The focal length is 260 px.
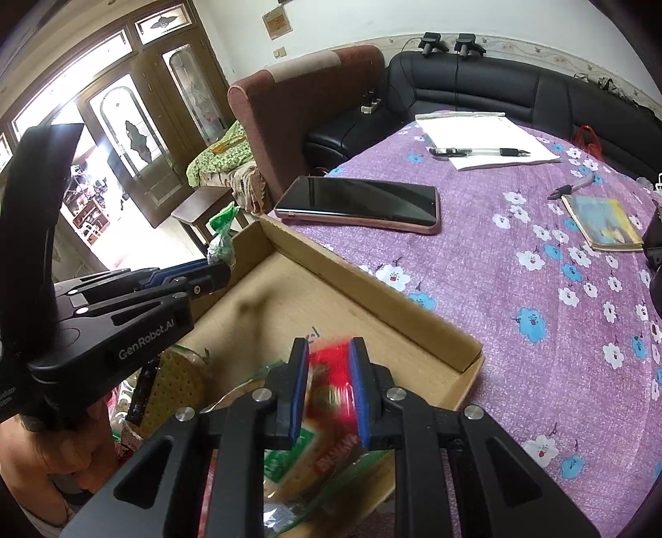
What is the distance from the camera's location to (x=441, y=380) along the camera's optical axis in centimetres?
13.2

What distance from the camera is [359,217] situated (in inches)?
8.78

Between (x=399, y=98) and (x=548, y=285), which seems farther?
(x=399, y=98)

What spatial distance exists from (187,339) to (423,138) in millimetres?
392

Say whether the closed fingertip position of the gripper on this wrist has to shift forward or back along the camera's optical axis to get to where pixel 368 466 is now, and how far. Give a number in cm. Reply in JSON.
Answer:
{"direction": "back", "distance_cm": 3.3}

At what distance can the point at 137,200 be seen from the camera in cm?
208.2

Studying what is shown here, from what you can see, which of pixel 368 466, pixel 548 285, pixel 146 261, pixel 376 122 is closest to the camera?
pixel 368 466

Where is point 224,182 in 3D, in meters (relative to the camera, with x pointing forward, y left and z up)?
(1.604, 0.758, 0.680)

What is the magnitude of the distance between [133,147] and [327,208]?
290.4 centimetres

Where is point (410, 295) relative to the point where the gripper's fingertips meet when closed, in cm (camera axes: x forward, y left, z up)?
(4.3, -5.5, 2.4)

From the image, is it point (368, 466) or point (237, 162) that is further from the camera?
point (237, 162)

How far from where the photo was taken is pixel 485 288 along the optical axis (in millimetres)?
160

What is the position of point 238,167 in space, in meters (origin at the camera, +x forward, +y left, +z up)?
(1.480, 0.609, 0.727)

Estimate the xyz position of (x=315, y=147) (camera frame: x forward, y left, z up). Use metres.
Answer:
(1.079, 0.071, 0.611)

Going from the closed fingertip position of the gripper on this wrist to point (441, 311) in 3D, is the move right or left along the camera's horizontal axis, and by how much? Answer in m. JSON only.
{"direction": "right", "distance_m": 0.074}

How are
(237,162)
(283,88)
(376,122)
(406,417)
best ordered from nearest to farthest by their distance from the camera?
(406,417) → (283,88) → (376,122) → (237,162)

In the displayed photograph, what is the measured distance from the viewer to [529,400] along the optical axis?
0.104 meters

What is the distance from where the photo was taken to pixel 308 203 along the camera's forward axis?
9.58 inches

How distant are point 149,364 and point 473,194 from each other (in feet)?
1.090

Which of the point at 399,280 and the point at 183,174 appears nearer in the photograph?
the point at 399,280

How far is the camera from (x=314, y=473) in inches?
3.53

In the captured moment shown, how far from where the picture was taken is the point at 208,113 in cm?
224.8

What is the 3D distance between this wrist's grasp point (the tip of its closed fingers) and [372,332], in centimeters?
4.2

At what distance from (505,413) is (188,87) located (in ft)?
10.855

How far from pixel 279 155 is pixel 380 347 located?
1.162 meters

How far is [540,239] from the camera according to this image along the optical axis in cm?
17.0

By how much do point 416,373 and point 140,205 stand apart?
120.08 inches
